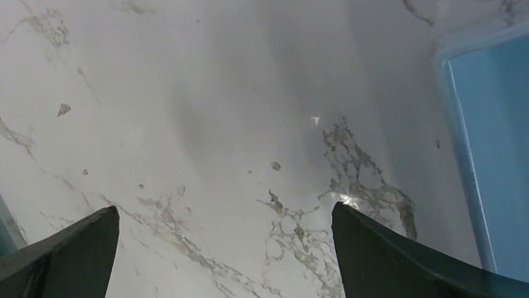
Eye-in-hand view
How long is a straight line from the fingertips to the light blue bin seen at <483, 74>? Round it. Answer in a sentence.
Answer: From the fingertips, the distance to the light blue bin seen at <483, 74> comes to 0.11 m.
